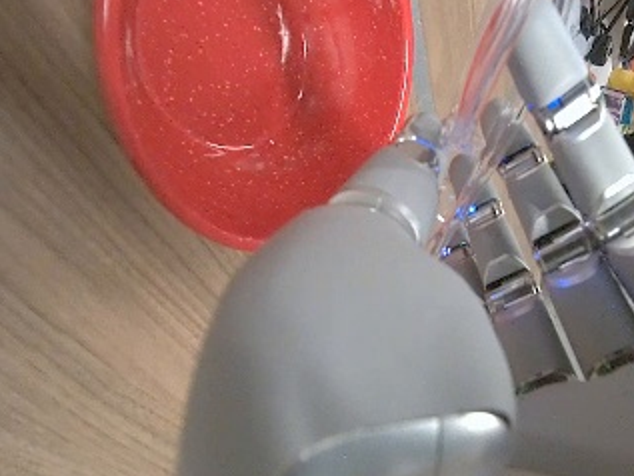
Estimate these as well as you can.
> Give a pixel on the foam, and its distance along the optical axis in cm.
No foam visible.
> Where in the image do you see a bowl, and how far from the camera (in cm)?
(255, 59), 26.3 cm
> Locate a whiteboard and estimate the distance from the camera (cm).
No whiteboard in this image.
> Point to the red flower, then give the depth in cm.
Not in frame.
